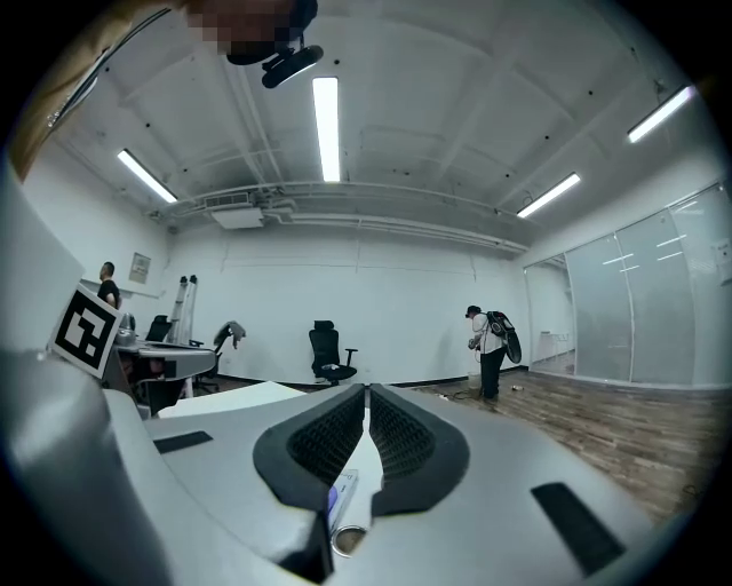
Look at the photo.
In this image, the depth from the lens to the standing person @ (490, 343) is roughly 2.13 metres.
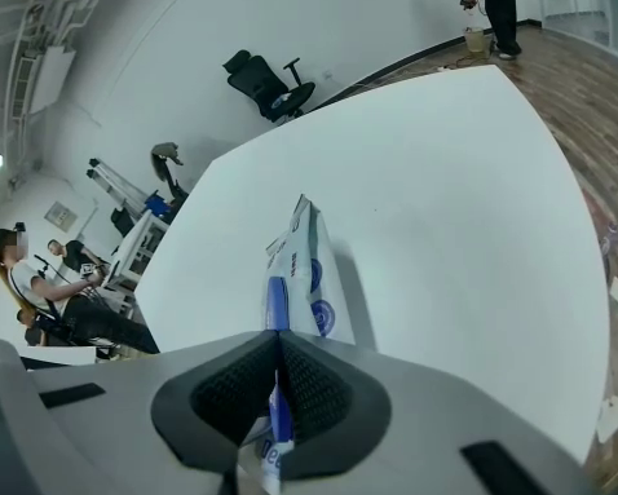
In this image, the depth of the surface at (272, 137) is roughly 0.47 metres.
